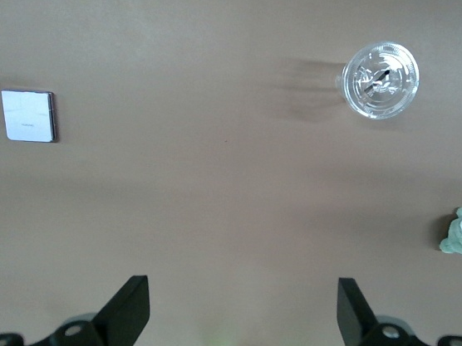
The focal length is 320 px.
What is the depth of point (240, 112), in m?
0.56
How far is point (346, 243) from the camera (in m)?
0.63
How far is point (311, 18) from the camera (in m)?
0.53
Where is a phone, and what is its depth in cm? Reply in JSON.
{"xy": [29, 117], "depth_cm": 54.4}
